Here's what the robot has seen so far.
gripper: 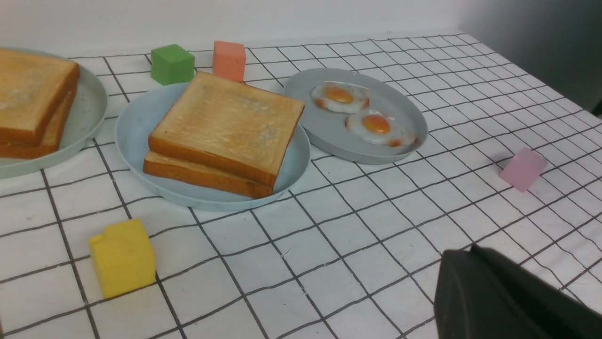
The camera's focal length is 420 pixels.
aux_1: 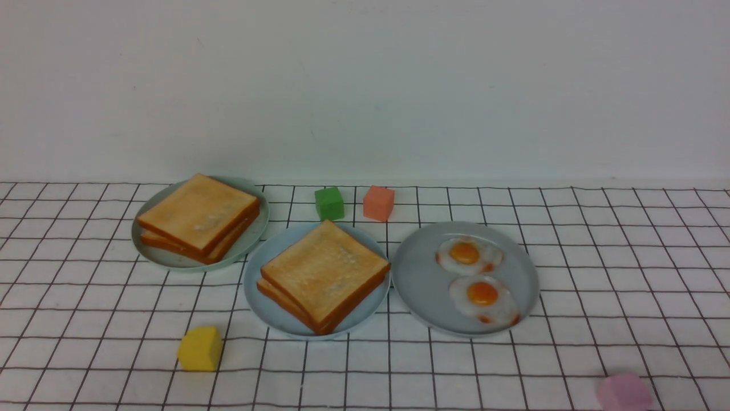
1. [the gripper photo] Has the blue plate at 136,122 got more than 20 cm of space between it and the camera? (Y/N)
Y
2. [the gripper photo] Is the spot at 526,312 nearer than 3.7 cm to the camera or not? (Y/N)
N
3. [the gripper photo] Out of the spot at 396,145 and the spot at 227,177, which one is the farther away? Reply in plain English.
From the camera's viewpoint, the farther of the spot at 396,145 and the spot at 227,177 is the spot at 396,145.
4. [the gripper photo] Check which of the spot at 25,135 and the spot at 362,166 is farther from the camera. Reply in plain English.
Of the pair the spot at 25,135 and the spot at 362,166, the one farther out is the spot at 362,166.
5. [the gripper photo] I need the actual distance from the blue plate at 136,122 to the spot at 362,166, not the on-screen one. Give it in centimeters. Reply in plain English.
As the crow flies, the blue plate at 136,122 to the spot at 362,166 is 24.4 cm.
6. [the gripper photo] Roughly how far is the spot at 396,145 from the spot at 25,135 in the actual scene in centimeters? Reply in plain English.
Measured point to point, the spot at 396,145 and the spot at 25,135 are 38.2 cm apart.
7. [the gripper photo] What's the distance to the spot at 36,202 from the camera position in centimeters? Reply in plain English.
From the lens, the spot at 36,202 is about 33.3 cm away.
